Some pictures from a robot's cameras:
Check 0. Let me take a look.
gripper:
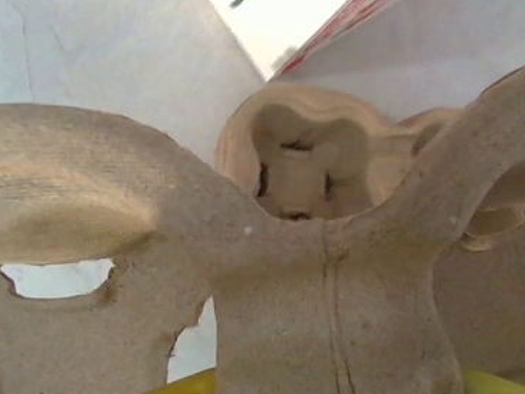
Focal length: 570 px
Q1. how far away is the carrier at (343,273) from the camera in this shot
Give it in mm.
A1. 74

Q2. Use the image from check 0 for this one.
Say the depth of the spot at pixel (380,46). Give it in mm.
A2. 440

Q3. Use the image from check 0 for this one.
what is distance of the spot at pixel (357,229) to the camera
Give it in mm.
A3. 74

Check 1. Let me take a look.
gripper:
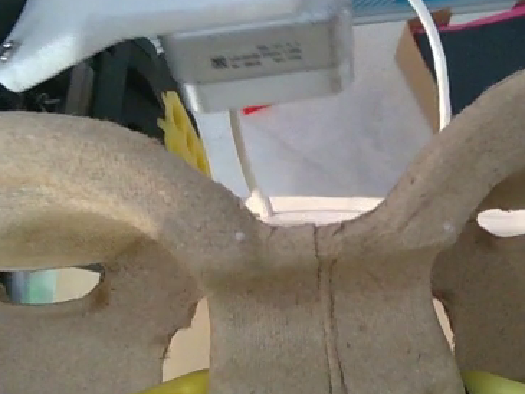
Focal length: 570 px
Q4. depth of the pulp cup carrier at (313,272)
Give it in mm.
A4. 75

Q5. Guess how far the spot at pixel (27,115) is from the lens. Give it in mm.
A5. 75

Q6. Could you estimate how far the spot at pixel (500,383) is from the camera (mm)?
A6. 79

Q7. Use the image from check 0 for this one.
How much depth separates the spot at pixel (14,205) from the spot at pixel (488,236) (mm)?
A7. 33

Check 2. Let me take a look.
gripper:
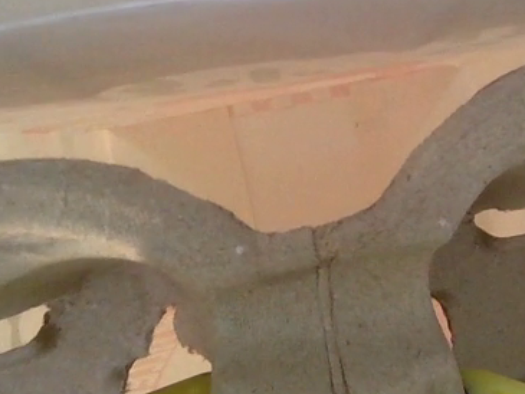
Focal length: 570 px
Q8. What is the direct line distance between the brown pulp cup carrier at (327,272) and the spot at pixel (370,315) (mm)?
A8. 8

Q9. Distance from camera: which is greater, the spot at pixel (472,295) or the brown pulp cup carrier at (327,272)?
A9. spot at pixel (472,295)

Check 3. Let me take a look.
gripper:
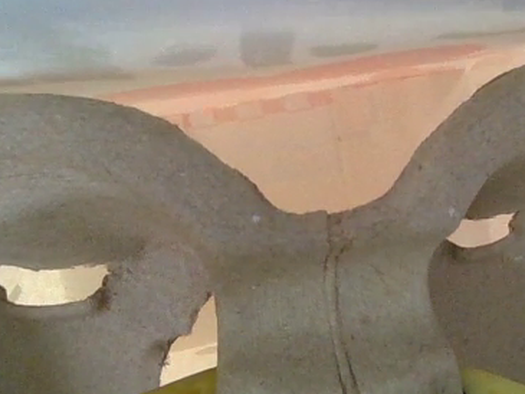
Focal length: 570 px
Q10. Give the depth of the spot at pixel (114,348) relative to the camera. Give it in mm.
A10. 112

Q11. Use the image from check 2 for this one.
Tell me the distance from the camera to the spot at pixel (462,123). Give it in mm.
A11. 79

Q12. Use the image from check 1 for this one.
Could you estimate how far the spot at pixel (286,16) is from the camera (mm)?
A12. 116

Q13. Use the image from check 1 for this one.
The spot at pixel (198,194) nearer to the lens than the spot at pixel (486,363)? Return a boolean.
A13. True

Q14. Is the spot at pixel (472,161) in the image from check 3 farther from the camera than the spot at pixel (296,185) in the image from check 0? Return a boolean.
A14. False

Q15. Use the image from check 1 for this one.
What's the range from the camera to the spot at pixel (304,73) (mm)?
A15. 129

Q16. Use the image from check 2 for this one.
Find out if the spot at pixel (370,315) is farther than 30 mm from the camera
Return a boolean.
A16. True

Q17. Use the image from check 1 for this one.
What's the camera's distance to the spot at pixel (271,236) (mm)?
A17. 75

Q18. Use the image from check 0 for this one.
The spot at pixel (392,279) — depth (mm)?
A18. 75

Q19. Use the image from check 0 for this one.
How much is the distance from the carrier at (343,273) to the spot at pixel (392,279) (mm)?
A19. 7

